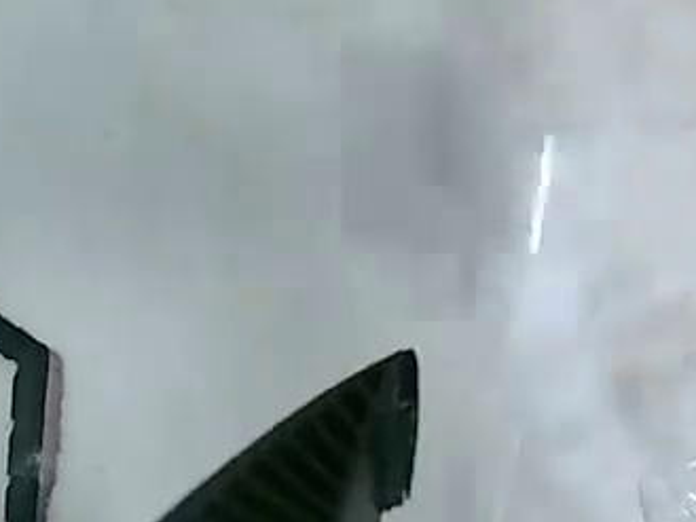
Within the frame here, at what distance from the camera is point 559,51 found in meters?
0.183

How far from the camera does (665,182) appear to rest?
18.8 cm

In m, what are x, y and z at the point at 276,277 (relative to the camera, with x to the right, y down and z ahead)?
(-0.015, 0.004, 0.212)

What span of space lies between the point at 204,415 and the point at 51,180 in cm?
6.1

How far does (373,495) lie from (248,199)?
0.099m

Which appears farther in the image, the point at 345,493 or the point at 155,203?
the point at 155,203

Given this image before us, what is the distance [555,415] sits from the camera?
211 mm

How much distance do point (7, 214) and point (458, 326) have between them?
9.8cm

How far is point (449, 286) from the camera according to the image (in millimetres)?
205

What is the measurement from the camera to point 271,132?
0.201 metres

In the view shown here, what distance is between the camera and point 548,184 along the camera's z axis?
0.632 ft

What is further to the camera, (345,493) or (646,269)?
(646,269)

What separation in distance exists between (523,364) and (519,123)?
0.054 m

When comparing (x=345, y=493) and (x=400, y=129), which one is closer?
(x=345, y=493)

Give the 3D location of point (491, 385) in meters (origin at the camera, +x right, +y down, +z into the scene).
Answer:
(0.032, 0.028, 0.211)

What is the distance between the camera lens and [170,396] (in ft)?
0.745

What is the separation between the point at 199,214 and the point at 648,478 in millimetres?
117

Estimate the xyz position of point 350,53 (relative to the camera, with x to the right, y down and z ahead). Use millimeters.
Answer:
(1, -41, 192)

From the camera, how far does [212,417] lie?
0.745 feet

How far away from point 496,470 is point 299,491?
119mm

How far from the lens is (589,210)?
0.633ft
